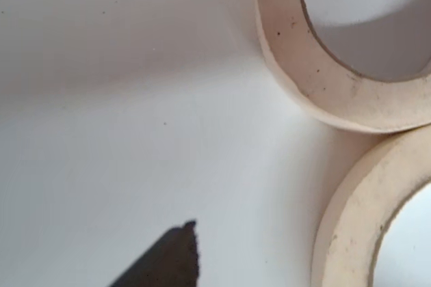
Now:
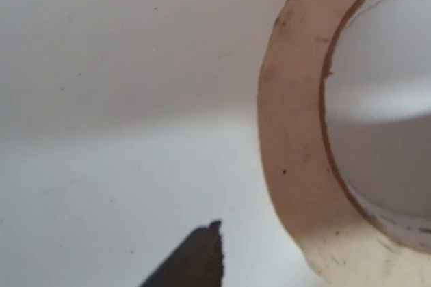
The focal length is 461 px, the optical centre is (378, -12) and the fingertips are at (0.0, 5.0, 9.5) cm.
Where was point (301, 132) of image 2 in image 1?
[288, 8]
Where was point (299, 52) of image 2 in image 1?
out of view
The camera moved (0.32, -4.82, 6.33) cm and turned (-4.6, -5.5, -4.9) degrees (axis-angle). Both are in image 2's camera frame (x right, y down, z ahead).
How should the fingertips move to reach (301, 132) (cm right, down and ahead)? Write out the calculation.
In image 1: (288, 8)
Lens distortion: small
Corrected for the turn = (288, 8) rotated by (4.6, 5.5, 4.9) degrees = (333, -35)
Shift in y = -35 - 132 = -167 px
Pixels from centre = -35 - (-12) = -23 px
Depth = (focal length × move down - pixels from centre × move ahead) / shift = (461 × (-4.82) - (-23) × 6.33) / (-167) = (-2222.02 - (-145.59)) / (-167) = -2076.43 / (-167) = 12.4 cm
Right of the camera ≈ -2.1 cm
Down from the camera ≈ 3.6 cm
Offset = (right, down, depth) - fingertips = (-2.1, 3.6, 12.4) - (0.0, 5.0, 9.5) = (-2.1, -1.4, 2.9) cm
Would closing now pinch that exact spot? no
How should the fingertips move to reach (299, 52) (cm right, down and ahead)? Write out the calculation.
In image 1: out of view, so can't triangulate
Estimated depth ≈ 13.5 cm
Right of the camera ≈ -2.3 cm
Down from the camera ≈ 1.7 cm
Offset = (right, down, depth) - fingertips = (-2.3, 1.7, 13.5) - (0.0, 5.0, 9.5) = (-2.3, -3.3, 4.0) cm
Would closing now pinch that exact spot? no
